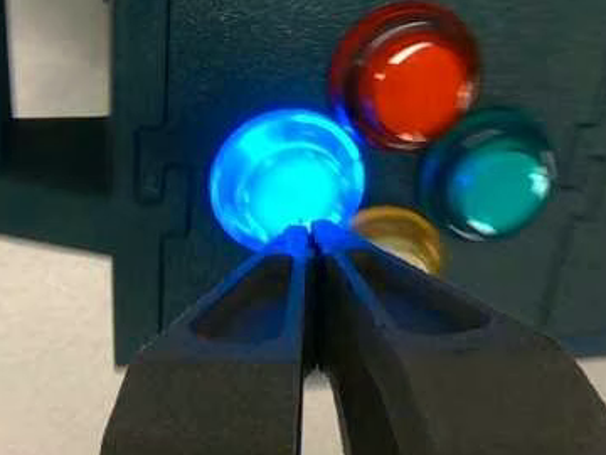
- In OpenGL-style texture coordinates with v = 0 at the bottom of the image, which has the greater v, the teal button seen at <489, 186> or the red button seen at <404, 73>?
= the red button
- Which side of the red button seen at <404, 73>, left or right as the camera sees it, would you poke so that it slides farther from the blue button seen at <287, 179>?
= left
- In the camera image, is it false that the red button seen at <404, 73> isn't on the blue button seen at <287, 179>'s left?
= no
